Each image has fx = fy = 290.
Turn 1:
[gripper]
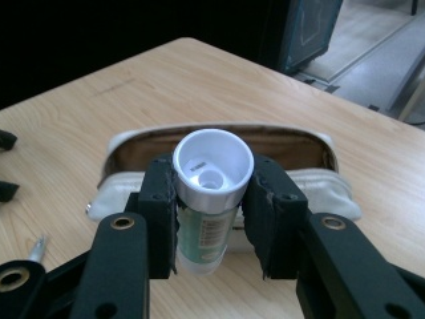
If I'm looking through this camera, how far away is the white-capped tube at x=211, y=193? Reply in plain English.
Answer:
Around 8.7 cm.
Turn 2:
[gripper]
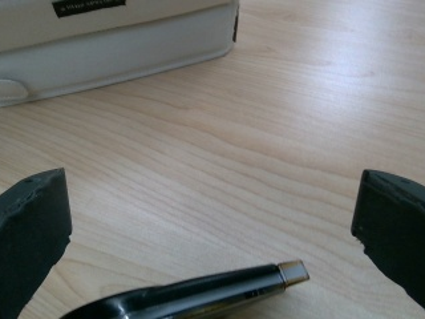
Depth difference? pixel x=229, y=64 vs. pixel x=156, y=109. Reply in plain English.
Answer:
by 3.3 cm
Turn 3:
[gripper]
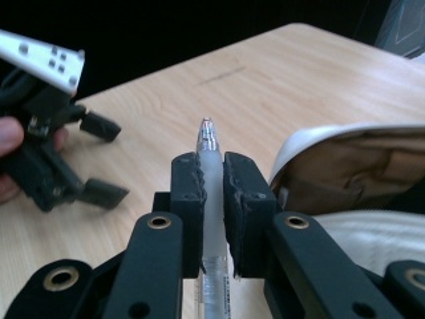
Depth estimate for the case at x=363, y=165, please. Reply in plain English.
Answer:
Approximately 18.4 cm.
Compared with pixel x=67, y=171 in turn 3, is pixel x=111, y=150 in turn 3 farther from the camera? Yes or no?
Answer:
Yes
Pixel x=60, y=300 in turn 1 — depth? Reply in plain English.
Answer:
Looks like 6.1 cm.
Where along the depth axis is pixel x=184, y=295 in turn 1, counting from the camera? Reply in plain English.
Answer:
I'd estimate 25.0 cm.
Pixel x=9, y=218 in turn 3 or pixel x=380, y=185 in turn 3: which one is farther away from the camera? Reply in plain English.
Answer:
I think pixel x=9, y=218 in turn 3.
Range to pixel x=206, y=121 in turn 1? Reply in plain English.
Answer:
Somewhere near 42.7 cm.
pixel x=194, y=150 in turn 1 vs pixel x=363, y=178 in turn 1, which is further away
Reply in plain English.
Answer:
Pixel x=363, y=178 in turn 1 is further.
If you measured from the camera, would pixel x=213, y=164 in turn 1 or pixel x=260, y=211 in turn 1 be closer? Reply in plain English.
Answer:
The nearer one is pixel x=260, y=211 in turn 1.
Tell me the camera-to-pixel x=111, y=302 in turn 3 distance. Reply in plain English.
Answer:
Depth: 4.6 cm.
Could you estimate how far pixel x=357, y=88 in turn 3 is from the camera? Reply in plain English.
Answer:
Maybe 39.5 cm.
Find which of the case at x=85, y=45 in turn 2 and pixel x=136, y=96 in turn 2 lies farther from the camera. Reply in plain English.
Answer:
I'd go with pixel x=136, y=96 in turn 2.
